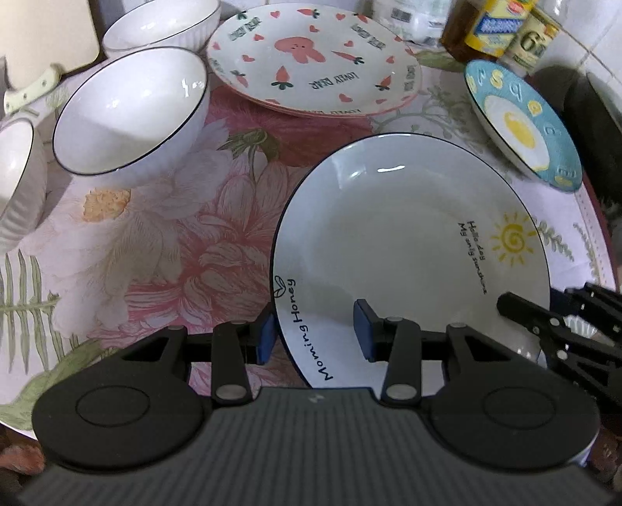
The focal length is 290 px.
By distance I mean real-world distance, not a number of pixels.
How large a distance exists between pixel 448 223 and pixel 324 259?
0.305ft

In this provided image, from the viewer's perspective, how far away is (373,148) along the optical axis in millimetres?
175

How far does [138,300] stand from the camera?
158mm

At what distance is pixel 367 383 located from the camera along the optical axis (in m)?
0.136

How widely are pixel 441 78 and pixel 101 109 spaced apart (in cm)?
35.2

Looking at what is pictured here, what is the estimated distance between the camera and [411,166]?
0.183 meters

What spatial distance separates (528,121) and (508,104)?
37 mm

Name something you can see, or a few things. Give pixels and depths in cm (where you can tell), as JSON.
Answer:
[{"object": "pink rabbit plate", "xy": [315, 58], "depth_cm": 25.7}, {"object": "dark pan", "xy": [583, 105]}, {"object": "knife handle", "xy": [27, 93]}, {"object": "blue fried-egg plate", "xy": [521, 120], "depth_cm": 28.1}]

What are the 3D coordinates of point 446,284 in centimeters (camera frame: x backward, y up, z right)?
(-17.7, -2.9, 8.8)

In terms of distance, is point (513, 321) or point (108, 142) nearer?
point (513, 321)

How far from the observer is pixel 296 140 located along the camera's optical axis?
0.706 ft

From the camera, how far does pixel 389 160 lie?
0.180 m

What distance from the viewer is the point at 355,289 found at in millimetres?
165

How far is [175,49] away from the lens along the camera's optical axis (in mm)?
162

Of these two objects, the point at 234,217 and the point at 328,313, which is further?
the point at 234,217

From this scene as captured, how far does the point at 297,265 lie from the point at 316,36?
0.270 metres

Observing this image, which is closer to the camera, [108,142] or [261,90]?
[108,142]

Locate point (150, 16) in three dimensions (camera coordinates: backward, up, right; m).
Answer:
(-0.201, 0.236, -0.173)
